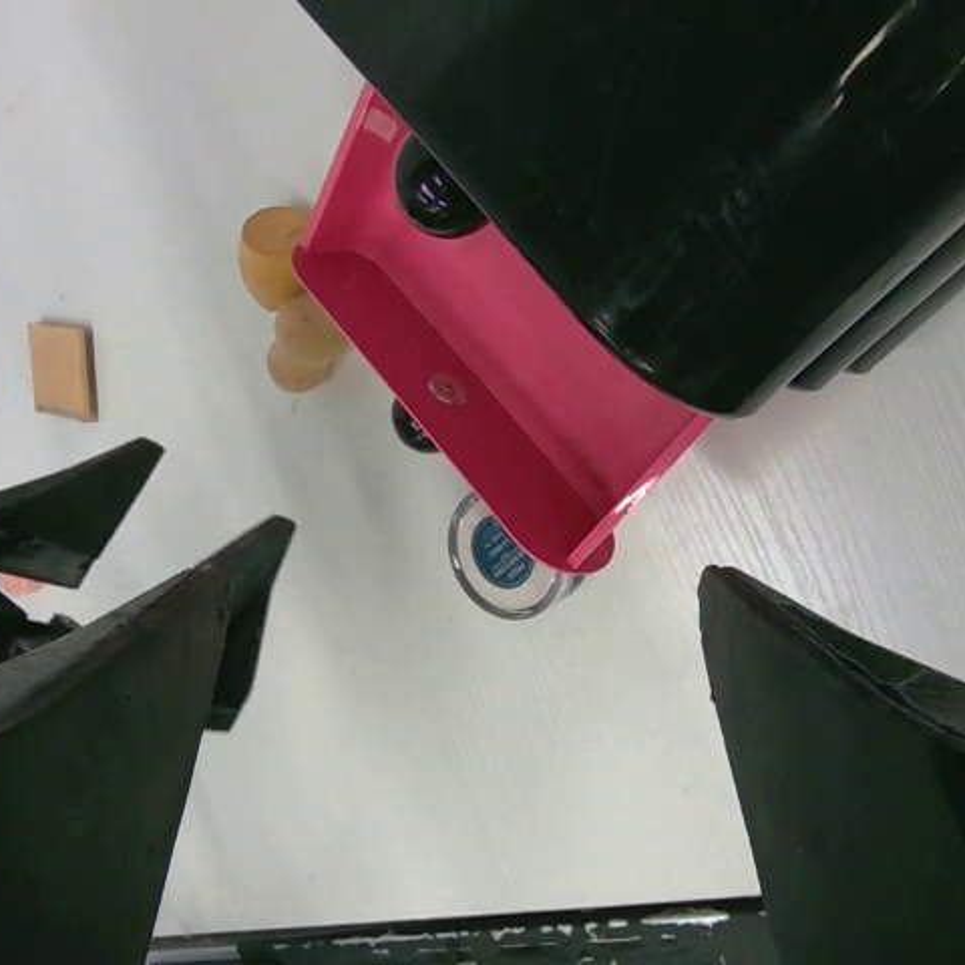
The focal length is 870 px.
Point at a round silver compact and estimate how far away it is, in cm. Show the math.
Location: (513, 584)
Endpoints: (448, 528), (550, 607)
Apparent size = sqrt((550 - 448)^2 + (607 - 528)^2) = 129 px
Real size ≈ 6.1 cm
Distance from the camera = focal length * real size / apparent size = 870 * 6.1 / 129 = 41.1 cm
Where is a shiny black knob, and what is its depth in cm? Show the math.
Location: (441, 212)
Endpoints: (397, 162), (463, 234)
Apparent size = sqrt((463 - 397)^2 + (234 - 162)^2) = 98 px
Real size ≈ 2.6 cm
Distance from the camera = focal length * real size / apparent size = 870 * 2.6 / 98 = 23.1 cm
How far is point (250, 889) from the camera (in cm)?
62.0
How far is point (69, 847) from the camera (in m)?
0.09
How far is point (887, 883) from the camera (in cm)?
8.6
